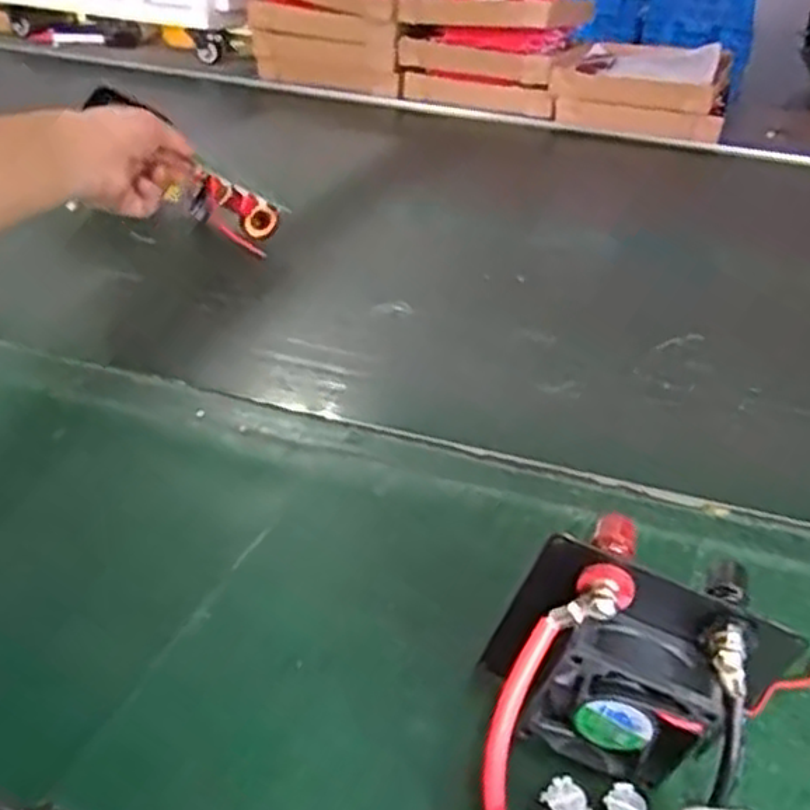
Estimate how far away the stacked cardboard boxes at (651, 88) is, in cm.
132.8
